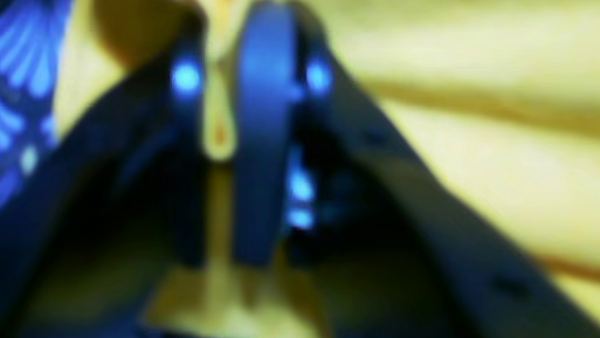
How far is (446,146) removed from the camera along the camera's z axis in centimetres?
11.2

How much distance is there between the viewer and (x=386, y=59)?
0.110 metres

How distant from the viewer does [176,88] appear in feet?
0.297

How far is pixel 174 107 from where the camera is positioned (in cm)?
9.0

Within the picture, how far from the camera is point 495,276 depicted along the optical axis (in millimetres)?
68

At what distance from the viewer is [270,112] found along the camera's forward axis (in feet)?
0.305

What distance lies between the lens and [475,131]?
11.2 cm
